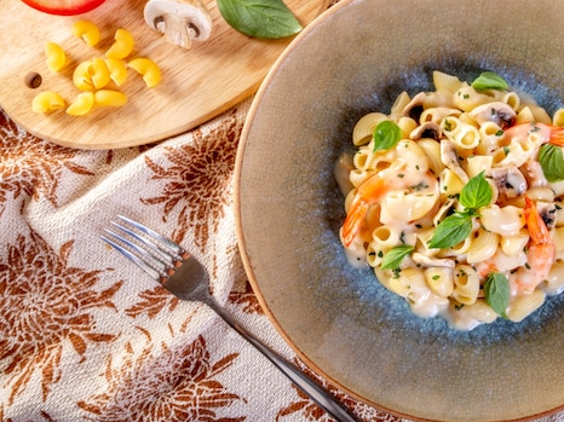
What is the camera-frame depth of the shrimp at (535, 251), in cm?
79.0
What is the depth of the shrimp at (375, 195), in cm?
78.8
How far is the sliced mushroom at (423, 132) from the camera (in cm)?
79.9
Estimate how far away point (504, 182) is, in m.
0.786
